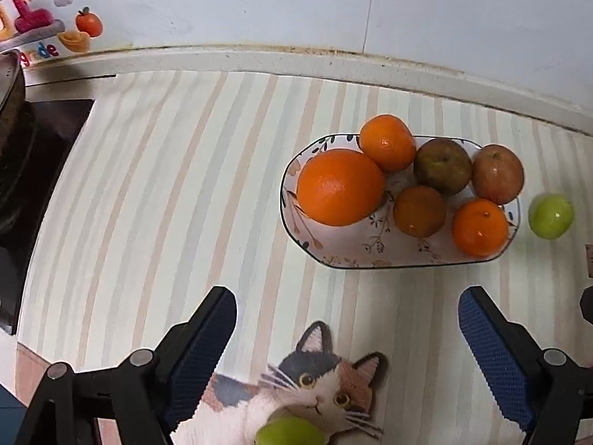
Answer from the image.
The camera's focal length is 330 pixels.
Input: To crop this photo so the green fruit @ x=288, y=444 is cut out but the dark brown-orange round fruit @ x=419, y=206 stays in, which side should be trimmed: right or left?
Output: Left
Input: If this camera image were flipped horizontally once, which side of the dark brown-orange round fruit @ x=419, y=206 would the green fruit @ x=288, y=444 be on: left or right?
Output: Right
